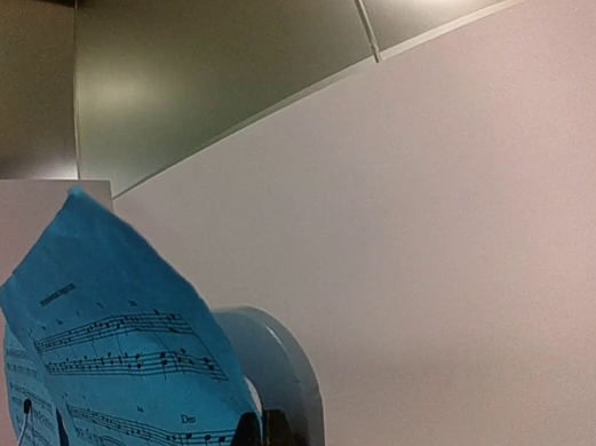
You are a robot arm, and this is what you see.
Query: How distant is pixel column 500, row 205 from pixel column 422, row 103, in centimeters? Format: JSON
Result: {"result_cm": 15.2}
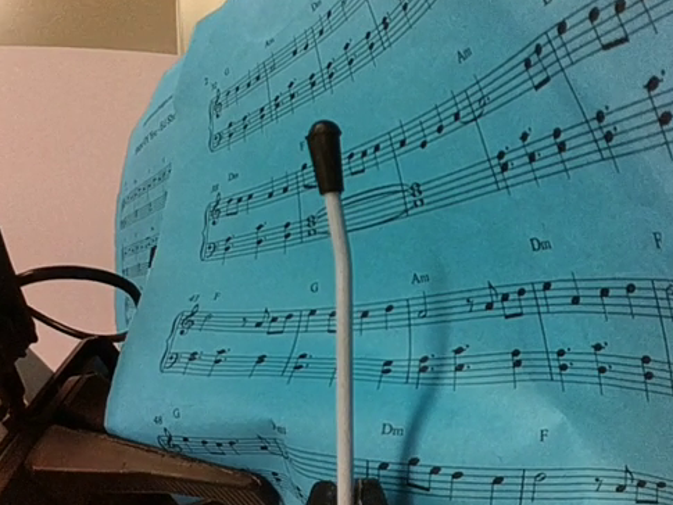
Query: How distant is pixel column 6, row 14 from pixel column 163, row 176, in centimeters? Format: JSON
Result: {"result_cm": 100.6}
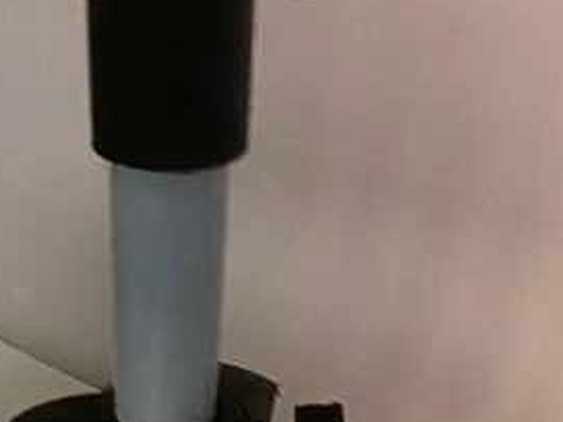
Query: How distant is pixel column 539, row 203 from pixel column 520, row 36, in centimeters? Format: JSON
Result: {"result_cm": 10.3}
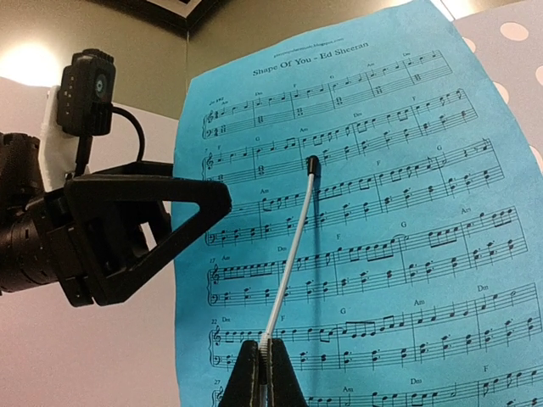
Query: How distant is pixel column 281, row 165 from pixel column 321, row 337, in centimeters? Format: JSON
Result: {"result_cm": 10.3}
